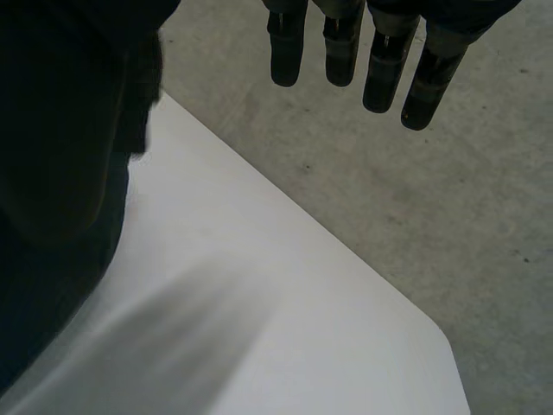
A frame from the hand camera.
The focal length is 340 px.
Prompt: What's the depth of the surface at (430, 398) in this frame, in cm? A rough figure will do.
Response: 46 centimeters

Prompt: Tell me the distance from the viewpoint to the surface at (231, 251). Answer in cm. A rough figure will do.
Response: 45 centimeters

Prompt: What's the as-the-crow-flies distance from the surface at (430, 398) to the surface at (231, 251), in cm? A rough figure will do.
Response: 34 centimeters

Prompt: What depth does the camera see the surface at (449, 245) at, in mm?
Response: 664 millimeters

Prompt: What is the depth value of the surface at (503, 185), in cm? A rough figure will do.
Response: 61 centimeters

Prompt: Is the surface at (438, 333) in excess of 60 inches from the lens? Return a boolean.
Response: false

